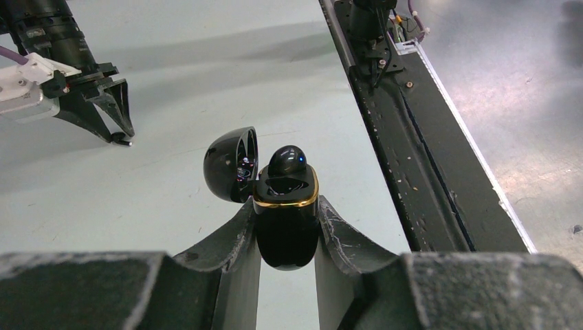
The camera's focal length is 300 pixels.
what depth is the black earbud near (288, 161) at
(in mm) Tell me briefly.
Answer: It's 109 mm away.
Tell me how wide the black earbud near (288, 161) is. (in mm) Tell me briefly.
Answer: Around 14 mm across.
